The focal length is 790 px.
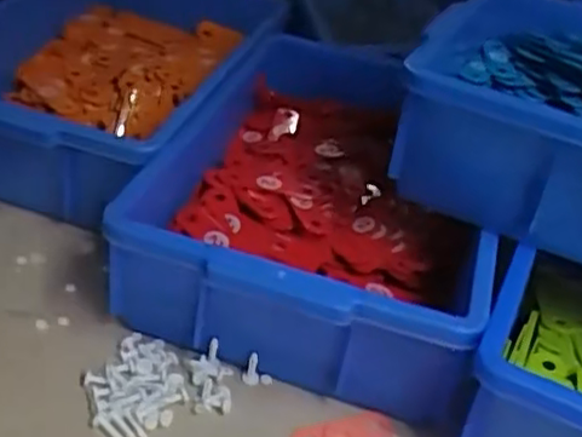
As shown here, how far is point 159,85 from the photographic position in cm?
73.0

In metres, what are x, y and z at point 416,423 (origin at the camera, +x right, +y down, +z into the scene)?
(0.079, 0.129, 0.506)

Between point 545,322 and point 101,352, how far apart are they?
314mm

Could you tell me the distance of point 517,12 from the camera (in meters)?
0.660

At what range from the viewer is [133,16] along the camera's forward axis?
0.770 meters

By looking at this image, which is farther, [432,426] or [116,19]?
[116,19]

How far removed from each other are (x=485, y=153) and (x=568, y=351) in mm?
167

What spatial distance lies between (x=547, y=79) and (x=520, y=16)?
6.6 centimetres

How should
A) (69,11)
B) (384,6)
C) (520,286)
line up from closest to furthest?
(520,286) < (69,11) < (384,6)

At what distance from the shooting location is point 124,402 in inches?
19.06

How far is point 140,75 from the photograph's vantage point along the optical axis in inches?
29.49

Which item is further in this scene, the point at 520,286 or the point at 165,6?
the point at 165,6

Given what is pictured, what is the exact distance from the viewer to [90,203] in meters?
0.595

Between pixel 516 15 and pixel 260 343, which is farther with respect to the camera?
pixel 516 15

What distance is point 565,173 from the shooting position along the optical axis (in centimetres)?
48.8

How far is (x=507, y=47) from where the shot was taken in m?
0.674

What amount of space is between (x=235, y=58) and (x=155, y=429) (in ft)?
1.108

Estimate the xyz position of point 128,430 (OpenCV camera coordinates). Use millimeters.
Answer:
(-98, 128, 476)

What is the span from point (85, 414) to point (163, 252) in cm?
11.0

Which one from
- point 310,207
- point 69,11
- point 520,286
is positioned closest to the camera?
point 520,286

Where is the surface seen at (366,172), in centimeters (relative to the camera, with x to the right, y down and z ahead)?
(6.3, -3.9, 66.6)

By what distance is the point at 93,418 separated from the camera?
472mm

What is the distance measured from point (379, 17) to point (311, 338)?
748 mm
